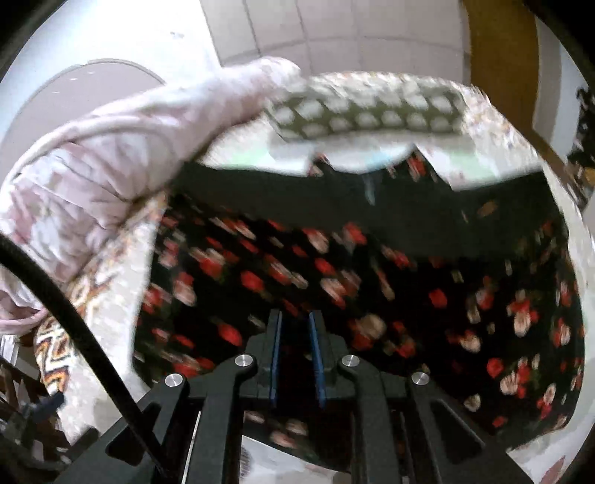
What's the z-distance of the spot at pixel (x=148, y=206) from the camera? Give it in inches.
~16.3 in
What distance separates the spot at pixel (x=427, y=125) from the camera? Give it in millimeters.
~332 mm
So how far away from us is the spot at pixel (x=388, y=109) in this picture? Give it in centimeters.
~33.1 cm
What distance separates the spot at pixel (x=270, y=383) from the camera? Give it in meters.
~0.070 m
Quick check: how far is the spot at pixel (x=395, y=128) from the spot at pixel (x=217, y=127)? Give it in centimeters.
~42.4 cm
